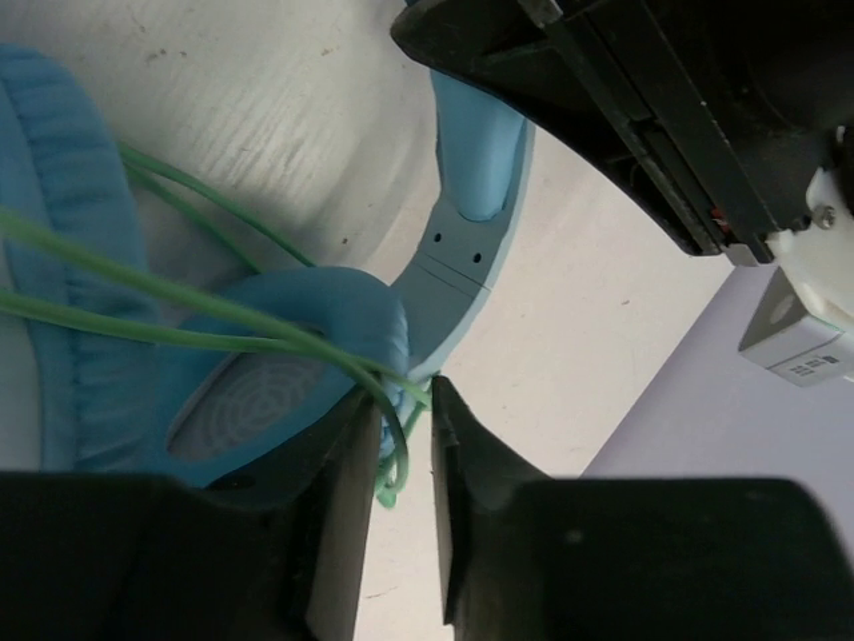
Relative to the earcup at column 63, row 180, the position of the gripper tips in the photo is lower.
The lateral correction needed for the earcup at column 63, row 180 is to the left.
